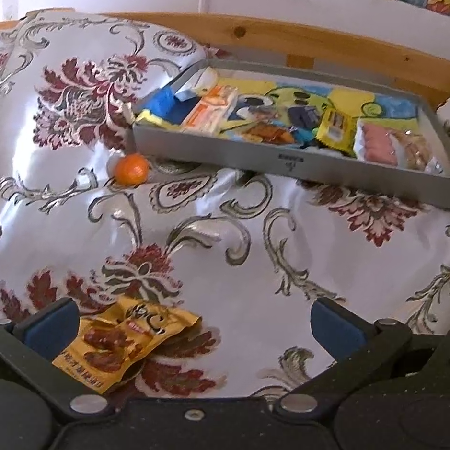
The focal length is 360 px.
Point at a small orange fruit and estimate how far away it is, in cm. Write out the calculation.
Pixel: (132, 169)
Edge pixels: (115, 165), (147, 176)
Apparent size = sqrt((147 - 115)^2 + (176 - 165)^2) = 34 px
Physical size: about 3.8 cm
Depth = focal length * physical size / apparent size = 360 * 3.8 / 34 = 40.2 cm
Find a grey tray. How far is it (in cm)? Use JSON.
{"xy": [292, 163], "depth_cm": 33.1}
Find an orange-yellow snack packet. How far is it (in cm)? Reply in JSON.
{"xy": [126, 344], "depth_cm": 21.5}
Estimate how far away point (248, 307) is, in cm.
26.5
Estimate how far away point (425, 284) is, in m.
0.25
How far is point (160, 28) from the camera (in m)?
0.53
